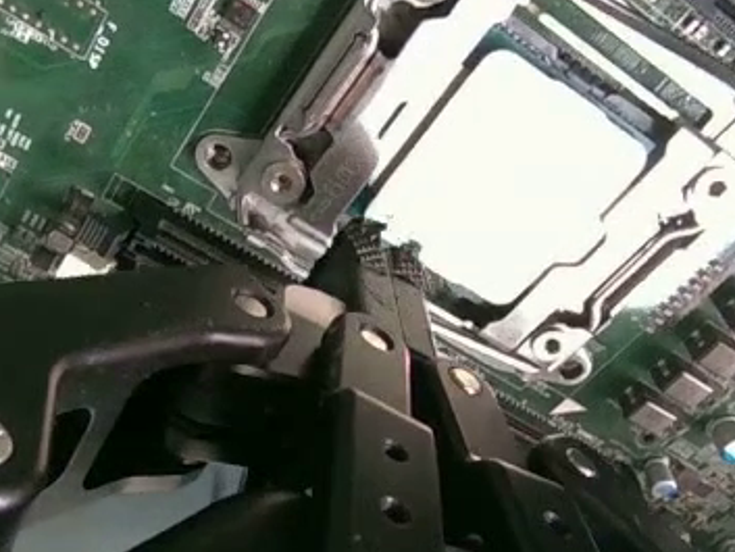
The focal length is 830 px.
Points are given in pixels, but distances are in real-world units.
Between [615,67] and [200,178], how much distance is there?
80 millimetres

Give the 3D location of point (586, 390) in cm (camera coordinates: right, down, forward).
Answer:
(5.2, 2.7, 19.8)

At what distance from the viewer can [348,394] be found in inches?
3.88

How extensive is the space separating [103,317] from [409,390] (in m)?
0.043

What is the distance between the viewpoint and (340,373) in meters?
0.106

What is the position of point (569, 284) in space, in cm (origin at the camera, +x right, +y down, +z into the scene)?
(4.2, 0.2, 17.5)

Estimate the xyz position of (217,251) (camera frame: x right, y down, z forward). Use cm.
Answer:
(-3.2, -0.5, 17.4)

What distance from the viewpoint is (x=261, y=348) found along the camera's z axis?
106 millimetres

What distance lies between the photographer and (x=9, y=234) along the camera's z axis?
17.3cm

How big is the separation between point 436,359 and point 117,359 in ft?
0.178

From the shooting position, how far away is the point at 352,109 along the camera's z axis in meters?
0.152

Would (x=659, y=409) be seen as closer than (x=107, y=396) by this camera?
No

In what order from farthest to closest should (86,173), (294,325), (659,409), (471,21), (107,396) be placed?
1. (659,409)
2. (86,173)
3. (471,21)
4. (294,325)
5. (107,396)

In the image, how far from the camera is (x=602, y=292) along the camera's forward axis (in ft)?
0.585

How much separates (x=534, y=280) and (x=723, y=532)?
107 millimetres

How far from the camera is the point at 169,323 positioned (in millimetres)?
97

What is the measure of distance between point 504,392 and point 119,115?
10.7 cm

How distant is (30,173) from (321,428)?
101 mm

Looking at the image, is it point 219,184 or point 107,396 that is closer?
point 107,396

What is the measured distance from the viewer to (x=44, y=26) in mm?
150

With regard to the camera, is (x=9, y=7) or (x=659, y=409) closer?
(x=9, y=7)

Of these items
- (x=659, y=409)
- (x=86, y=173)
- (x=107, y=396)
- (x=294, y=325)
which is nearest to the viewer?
(x=107, y=396)

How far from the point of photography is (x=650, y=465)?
8.23 inches
